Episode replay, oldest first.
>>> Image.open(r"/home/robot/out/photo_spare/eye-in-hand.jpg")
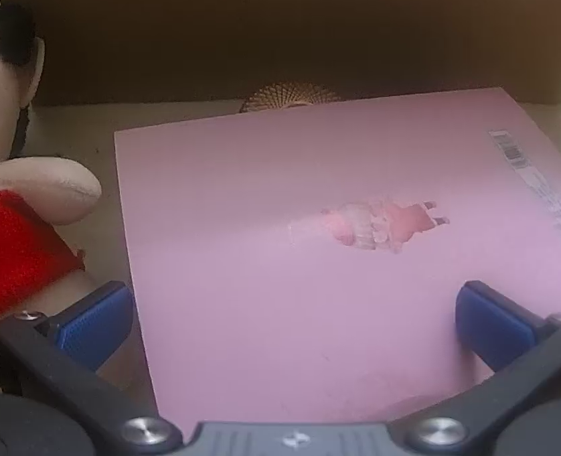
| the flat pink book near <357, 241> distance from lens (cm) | 16.3 |
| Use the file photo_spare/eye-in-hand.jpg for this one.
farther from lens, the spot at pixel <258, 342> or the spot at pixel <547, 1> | spot at pixel <547, 1> |
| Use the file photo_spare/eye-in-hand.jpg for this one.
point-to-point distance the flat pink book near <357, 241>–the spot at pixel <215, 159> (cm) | 5.9 |
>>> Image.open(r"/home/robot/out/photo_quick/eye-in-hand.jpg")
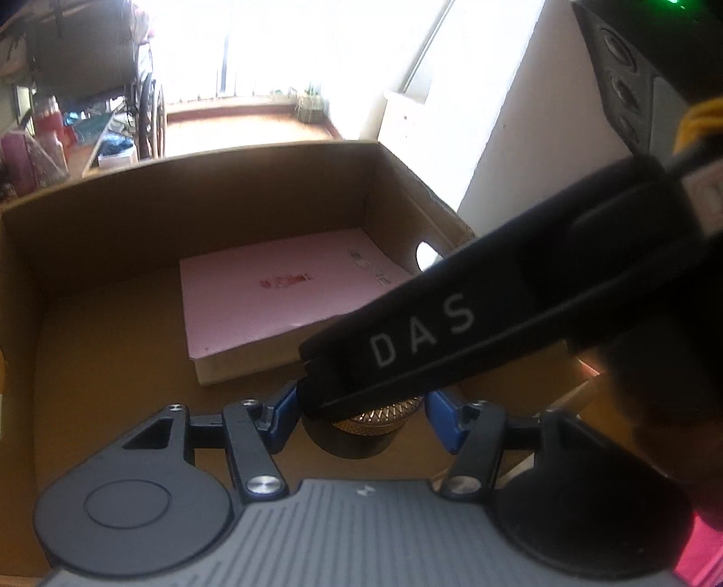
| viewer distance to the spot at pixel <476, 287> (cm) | 6.3 |
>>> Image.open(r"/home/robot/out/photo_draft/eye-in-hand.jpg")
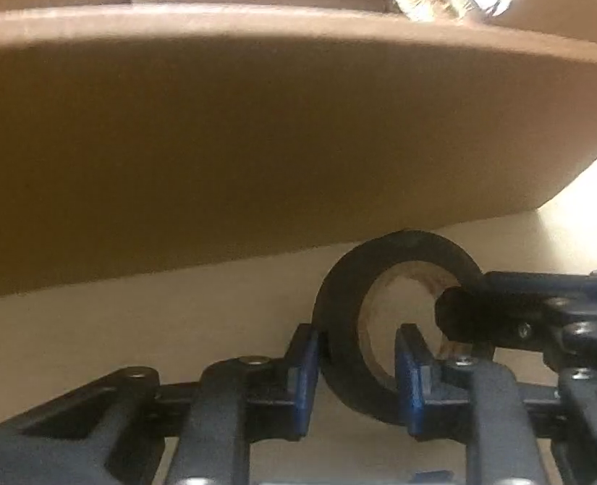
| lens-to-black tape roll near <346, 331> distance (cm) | 14.6 |
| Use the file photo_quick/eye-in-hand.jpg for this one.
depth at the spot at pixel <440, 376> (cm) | 7.0 |
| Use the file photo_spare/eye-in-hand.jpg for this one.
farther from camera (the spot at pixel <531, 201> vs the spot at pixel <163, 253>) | spot at pixel <531, 201> |
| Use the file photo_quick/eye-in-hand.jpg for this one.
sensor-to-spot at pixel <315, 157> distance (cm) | 28.0 |
